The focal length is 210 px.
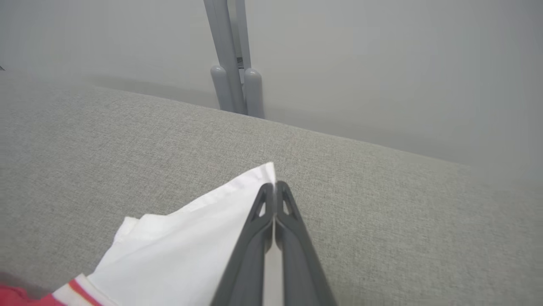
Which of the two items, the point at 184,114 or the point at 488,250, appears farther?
the point at 184,114

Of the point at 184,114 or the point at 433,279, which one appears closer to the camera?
the point at 433,279

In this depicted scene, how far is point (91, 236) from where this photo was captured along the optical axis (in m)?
0.156

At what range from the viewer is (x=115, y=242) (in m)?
0.152

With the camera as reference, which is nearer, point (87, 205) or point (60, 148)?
point (87, 205)

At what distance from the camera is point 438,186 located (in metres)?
0.187

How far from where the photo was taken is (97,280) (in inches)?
5.34

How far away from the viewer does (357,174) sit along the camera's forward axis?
0.630 ft

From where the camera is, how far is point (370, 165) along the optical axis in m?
0.199

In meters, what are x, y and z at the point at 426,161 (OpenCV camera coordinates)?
(0.154, -0.007, 0.204)

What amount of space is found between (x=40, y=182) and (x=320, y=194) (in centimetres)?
25.2

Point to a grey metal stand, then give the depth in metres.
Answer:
[230,85], 0.469 metres

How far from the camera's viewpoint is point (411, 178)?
0.191 meters

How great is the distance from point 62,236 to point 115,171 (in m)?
0.063

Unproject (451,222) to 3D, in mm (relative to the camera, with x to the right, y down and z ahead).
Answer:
(147, 44, 166)

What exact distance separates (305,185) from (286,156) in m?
0.036

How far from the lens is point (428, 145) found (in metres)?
0.433
